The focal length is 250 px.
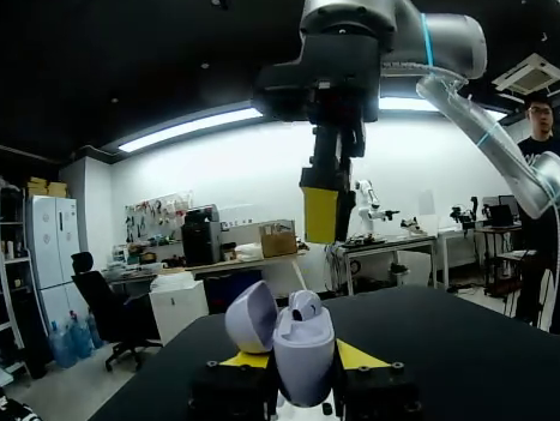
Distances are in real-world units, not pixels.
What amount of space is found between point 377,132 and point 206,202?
2441mm

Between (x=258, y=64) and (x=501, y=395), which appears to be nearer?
(x=501, y=395)

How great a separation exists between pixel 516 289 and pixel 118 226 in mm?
5430

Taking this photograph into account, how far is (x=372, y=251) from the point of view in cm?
213.0

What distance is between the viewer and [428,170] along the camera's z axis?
9.897ft

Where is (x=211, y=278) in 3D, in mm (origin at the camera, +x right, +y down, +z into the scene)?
(-780, 744, 2702)

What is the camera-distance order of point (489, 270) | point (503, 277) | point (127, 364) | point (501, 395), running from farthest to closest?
point (489, 270) > point (503, 277) > point (127, 364) > point (501, 395)

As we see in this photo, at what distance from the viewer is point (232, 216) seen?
316.3 cm

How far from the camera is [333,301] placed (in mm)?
650

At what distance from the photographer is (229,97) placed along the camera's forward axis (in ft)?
10.38

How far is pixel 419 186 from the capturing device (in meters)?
3.00

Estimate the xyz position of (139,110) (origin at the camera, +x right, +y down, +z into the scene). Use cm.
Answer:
(-202.0, -147.9, 303.4)

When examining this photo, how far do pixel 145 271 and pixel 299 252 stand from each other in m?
1.82

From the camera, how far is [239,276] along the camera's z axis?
276.4 centimetres

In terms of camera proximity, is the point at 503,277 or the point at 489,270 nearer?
the point at 503,277

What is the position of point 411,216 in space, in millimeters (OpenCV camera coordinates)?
(1689, 39, 2955)

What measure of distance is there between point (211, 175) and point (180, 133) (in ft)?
2.39

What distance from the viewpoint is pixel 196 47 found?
2467 mm

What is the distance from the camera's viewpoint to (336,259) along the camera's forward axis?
250.0 centimetres

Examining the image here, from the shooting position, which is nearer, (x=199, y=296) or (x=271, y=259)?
(x=199, y=296)

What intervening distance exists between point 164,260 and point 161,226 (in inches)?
18.96

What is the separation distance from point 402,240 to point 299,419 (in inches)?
88.74

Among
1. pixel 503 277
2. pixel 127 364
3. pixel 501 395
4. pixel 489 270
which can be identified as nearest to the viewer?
pixel 501 395
